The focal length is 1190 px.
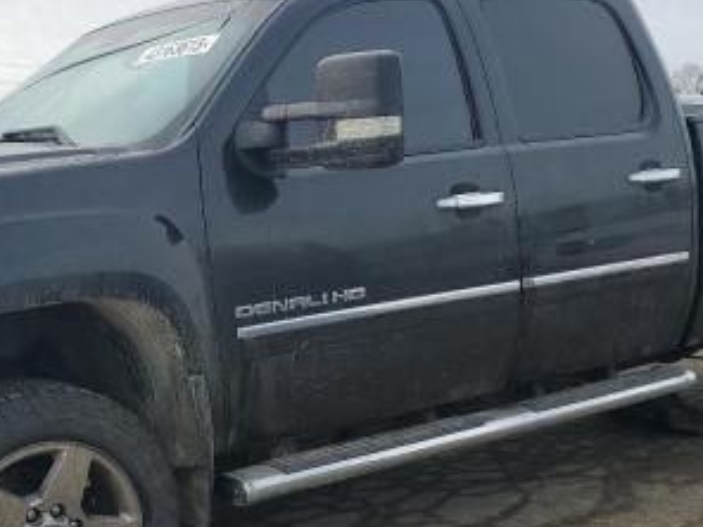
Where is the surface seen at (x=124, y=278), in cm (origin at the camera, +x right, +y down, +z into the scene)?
(-60, 4, 312)

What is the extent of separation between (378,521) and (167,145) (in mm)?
1807

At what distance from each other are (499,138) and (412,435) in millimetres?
1056

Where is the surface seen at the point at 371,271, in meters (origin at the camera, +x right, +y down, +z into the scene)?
(0.06, 0.03, 3.67)

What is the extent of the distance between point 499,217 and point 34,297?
5.56ft

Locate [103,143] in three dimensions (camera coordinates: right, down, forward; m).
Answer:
(-0.75, -0.36, 3.57)

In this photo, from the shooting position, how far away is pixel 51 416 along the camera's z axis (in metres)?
2.95

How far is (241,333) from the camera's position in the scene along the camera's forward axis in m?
3.40

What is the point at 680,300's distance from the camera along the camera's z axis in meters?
4.76

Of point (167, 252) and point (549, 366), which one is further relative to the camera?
point (549, 366)

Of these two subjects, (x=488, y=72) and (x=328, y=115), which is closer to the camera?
(x=328, y=115)

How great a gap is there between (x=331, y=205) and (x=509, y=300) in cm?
83

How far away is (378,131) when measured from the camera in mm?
3223

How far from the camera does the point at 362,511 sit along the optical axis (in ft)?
14.9

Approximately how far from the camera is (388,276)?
3718mm

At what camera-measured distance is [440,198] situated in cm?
387

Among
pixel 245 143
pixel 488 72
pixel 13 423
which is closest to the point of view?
pixel 13 423

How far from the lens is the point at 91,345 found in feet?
11.1

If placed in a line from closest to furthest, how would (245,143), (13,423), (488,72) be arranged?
(13,423) < (245,143) < (488,72)

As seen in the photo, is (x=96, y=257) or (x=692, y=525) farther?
(x=692, y=525)

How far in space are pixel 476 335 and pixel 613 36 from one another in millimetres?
1499

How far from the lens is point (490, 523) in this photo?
4420 millimetres

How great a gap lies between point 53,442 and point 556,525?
2.14m
